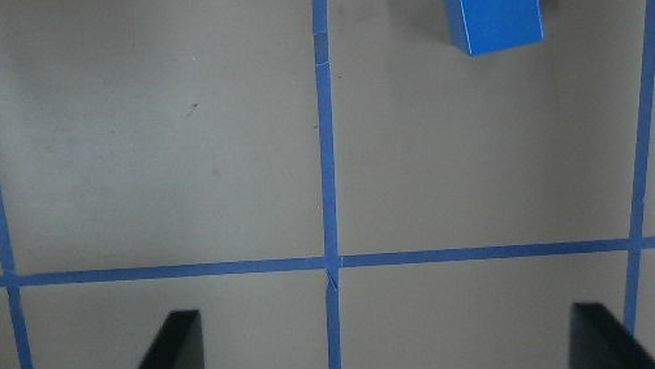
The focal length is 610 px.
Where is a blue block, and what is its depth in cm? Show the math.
Location: (494, 9)
Opposite edges: (448, 18), (539, 2)
Apparent span = sqrt((539 - 448)^2 + (18 - 2)^2) = 92 px
True span: about 5.9 cm
Distance = focal length * true span / apparent span = 610 * 5.9 / 92 = 39.1 cm
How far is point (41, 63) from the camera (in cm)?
42.6
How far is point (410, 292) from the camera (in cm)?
47.7
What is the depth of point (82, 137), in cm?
43.9
